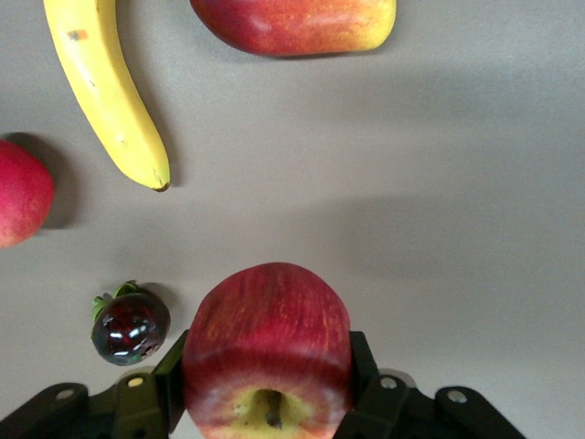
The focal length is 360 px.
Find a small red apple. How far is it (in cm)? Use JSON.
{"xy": [27, 191], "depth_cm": 24.4}
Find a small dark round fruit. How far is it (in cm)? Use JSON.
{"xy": [131, 326], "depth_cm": 28.1}
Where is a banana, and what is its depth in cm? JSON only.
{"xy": [82, 25], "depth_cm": 21.0}
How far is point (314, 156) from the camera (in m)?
0.271
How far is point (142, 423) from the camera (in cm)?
8.6
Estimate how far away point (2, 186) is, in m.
0.231
